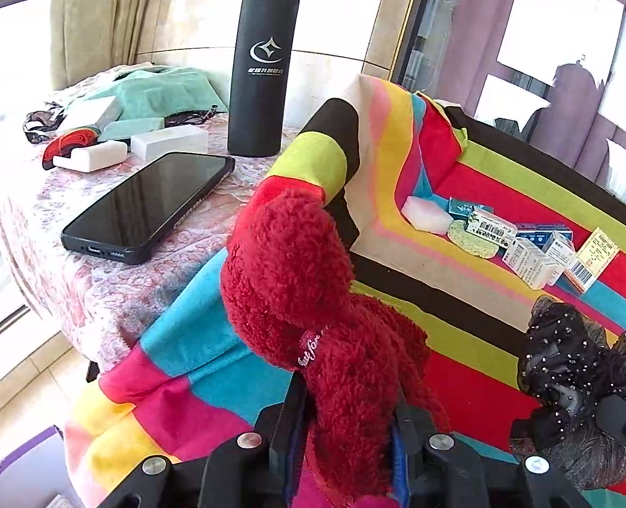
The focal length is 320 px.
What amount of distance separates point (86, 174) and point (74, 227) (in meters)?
0.134

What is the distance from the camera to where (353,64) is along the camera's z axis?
42.3 cm

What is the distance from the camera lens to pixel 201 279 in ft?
0.525

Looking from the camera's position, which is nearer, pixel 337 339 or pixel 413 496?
pixel 413 496

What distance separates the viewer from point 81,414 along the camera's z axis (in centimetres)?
14.3

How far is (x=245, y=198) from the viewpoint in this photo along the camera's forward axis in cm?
25.0

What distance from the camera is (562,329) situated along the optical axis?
11.5 cm

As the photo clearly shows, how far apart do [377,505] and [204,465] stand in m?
0.118

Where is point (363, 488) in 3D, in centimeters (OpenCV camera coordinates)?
(1.3, 6.6, 7.2)

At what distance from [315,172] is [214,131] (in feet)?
1.041

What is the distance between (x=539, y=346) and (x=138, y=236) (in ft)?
0.737

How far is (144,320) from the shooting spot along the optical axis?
15.0 centimetres

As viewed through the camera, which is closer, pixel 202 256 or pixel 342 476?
pixel 342 476

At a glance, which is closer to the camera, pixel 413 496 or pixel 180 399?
pixel 413 496

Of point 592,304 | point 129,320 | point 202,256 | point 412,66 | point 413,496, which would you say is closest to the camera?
point 413,496

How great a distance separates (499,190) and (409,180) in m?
0.166

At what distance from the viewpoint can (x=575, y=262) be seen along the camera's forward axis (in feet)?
1.142

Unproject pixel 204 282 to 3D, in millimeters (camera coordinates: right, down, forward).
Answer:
(-57, 13, 159)

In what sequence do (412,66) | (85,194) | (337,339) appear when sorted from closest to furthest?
(337,339), (85,194), (412,66)

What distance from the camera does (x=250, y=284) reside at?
0.298 ft

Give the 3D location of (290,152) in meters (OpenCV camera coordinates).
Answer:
(-0.015, -0.064, 0.196)

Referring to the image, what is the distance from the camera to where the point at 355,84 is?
0.233 meters

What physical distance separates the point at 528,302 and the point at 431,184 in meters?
0.229
